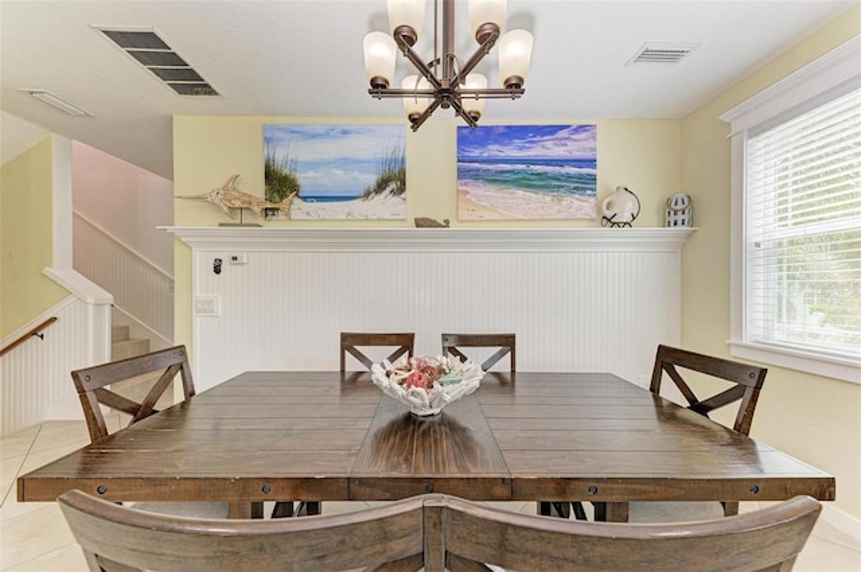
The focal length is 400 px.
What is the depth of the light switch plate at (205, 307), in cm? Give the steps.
Edge pixels: (193, 306), (221, 306)
Real span ≈ 20.4 cm
Apparent span = 221 - 193 = 28 px
Distance = focal length * real span / apparent span = 400 * 20.4 / 28 = 291.4 cm
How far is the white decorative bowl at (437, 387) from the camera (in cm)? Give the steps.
Edge pixels: (373, 383), (484, 371)
Real span ≈ 38.7 cm
Apparent span = sqrt((484 - 373)^2 + (383 - 371)^2) = 112 px
Distance = focal length * real span / apparent span = 400 * 38.7 / 112 = 138.2 cm
